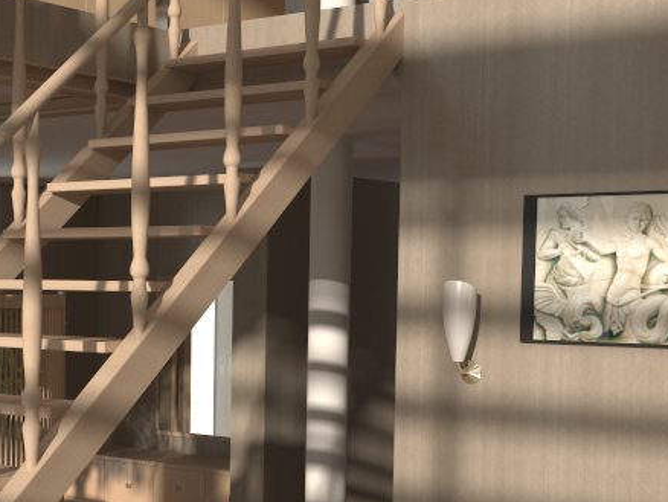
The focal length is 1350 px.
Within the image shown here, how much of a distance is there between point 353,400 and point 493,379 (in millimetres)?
4169

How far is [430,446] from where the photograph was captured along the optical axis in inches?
189

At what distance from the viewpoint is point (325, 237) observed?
660cm

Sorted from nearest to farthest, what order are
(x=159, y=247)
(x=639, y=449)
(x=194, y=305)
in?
(x=194, y=305)
(x=639, y=449)
(x=159, y=247)

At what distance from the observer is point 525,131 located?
466 cm

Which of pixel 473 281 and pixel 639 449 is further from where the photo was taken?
pixel 473 281

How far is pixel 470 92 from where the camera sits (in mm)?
4776

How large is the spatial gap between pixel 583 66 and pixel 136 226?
1647 millimetres

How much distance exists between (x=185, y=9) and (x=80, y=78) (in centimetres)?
215

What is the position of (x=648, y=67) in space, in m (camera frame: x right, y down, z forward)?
(0.97, -0.56, 4.45)

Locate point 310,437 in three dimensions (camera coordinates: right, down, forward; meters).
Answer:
(-0.11, 0.91, 6.61)

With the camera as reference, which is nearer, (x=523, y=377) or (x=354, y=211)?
(x=523, y=377)

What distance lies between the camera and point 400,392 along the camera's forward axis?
489 cm

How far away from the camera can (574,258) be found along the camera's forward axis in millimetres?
4540

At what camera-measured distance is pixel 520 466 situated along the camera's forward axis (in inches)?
182

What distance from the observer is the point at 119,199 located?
10.1 meters

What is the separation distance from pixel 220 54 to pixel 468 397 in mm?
1566

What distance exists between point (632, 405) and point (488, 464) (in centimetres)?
54

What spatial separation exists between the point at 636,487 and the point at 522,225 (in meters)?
0.94

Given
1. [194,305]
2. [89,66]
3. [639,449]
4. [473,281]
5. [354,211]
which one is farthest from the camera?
[354,211]

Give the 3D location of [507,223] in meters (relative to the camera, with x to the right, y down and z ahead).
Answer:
(0.57, -0.09, 4.69)

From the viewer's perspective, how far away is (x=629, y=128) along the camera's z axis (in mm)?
4473

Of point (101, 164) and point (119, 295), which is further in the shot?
point (119, 295)
